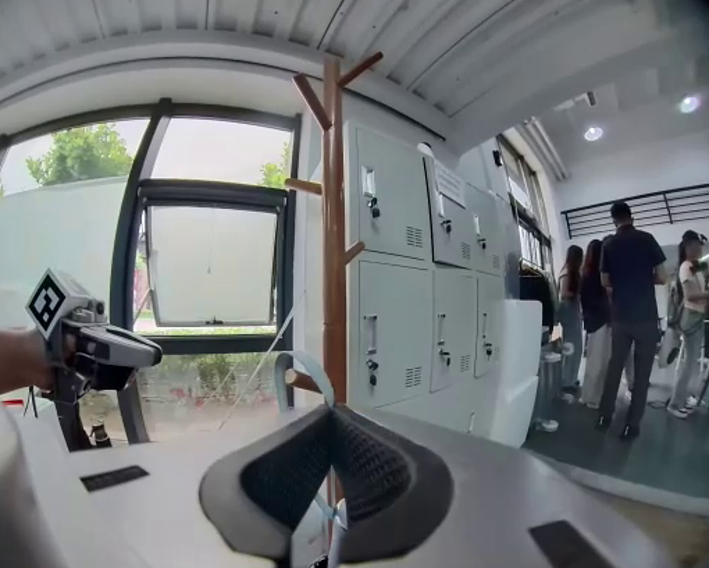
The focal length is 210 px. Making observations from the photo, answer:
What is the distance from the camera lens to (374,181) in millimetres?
634

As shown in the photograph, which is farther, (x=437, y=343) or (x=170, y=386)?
(x=170, y=386)

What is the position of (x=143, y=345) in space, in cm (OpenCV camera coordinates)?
(-26.6, 7.5, 18.4)

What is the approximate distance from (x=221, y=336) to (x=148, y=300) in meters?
0.585

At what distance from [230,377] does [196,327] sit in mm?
435

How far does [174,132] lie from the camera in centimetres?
97.4

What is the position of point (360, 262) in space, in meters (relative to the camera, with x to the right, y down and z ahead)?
(0.018, -0.059, 0.578)

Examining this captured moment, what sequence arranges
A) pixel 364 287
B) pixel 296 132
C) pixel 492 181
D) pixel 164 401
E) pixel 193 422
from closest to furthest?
pixel 364 287 < pixel 164 401 < pixel 193 422 < pixel 296 132 < pixel 492 181

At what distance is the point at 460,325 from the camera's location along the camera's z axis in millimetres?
784

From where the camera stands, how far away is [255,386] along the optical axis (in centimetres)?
112.3

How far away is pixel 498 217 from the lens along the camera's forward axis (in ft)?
3.551

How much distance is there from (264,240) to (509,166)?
163.26 inches

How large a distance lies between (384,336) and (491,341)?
672 millimetres

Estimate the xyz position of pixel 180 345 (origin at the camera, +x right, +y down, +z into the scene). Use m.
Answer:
(-0.935, 0.325, 0.880)

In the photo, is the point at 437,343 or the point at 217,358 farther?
the point at 217,358

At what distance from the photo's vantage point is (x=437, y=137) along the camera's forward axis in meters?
1.697

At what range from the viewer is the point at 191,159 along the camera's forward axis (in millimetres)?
1031

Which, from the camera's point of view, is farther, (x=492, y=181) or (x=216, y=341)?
(x=492, y=181)

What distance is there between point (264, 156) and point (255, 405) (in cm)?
167.1

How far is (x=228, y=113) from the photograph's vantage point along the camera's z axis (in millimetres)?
1117

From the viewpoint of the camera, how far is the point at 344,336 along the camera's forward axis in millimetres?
279

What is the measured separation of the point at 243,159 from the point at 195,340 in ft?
3.907

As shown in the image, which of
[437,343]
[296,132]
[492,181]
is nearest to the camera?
[437,343]
